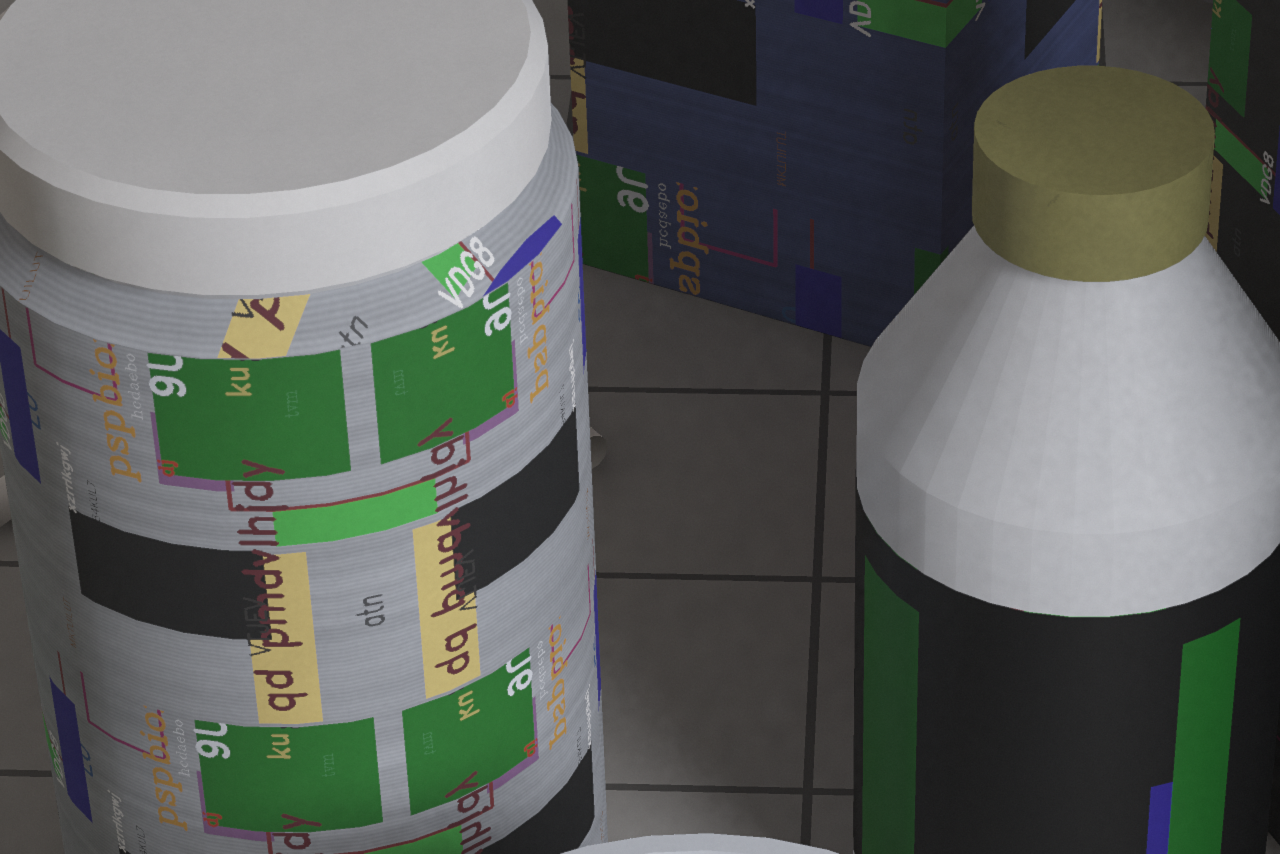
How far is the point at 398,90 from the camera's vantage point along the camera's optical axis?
1.549 feet

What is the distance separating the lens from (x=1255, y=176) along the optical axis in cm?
53.1

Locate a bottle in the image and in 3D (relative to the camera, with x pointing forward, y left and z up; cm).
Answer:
(1071, 504), at (49.0, -5.4, -1.0)

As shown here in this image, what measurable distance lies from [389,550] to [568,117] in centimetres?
27.4

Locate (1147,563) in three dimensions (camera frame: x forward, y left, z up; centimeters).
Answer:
(49.4, -6.4, -1.7)

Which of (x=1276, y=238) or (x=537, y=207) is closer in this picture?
(x=537, y=207)

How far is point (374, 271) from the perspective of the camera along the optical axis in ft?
1.520

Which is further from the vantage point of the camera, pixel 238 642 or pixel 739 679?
pixel 739 679

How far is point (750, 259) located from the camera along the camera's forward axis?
0.685 m

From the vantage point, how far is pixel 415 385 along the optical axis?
472 mm

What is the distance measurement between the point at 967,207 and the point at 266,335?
0.231m

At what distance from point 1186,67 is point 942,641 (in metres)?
0.272

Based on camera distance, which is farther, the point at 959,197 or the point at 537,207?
the point at 959,197

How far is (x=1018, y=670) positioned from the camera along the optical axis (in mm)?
506

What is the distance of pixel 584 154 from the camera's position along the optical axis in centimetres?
69.1

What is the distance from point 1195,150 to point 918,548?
0.063 metres

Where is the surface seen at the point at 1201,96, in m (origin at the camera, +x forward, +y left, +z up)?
(0.747, -0.108, 0.063)

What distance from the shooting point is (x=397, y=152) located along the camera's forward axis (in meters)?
0.461
